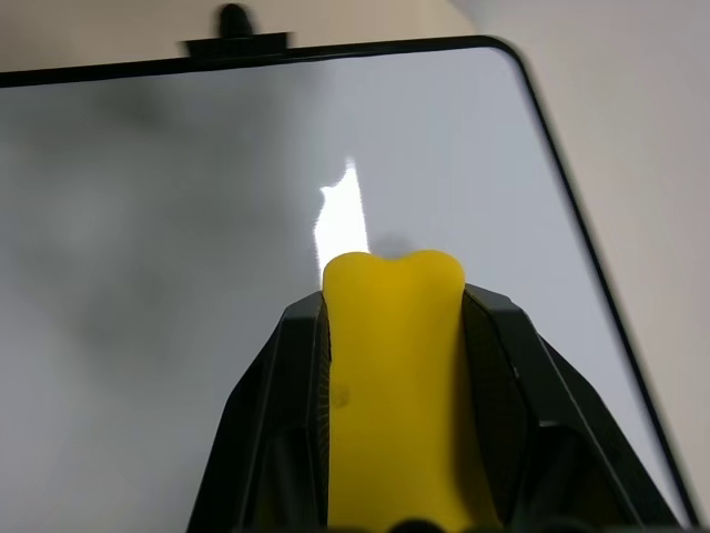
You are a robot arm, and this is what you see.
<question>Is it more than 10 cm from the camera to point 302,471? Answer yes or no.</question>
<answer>no</answer>
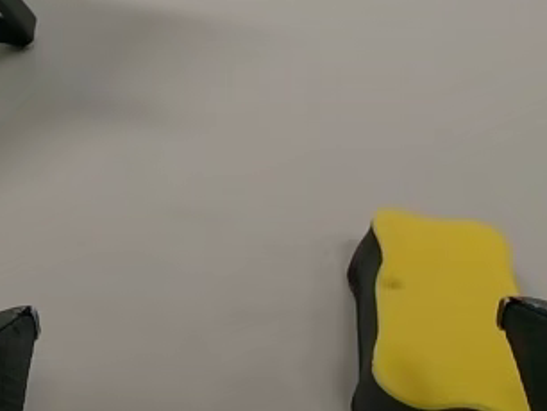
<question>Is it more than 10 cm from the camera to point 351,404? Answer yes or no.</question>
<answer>yes</answer>
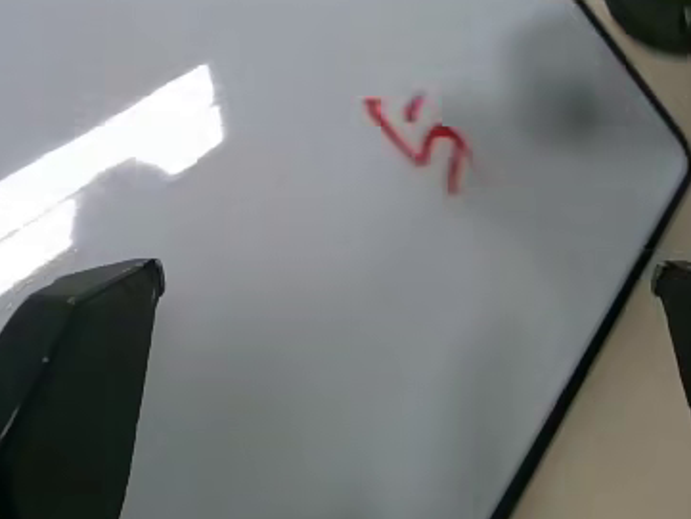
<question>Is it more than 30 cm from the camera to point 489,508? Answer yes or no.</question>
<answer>no</answer>
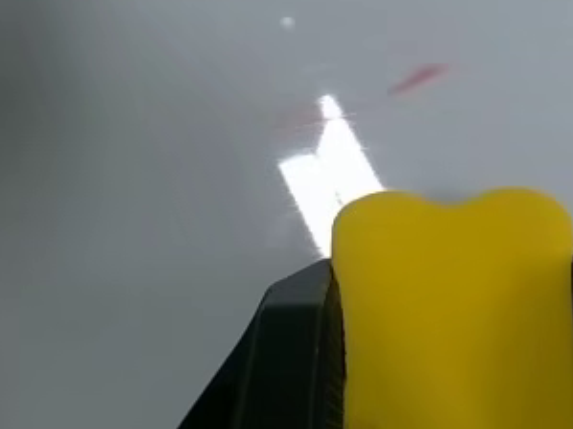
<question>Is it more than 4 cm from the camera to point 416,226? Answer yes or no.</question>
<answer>yes</answer>
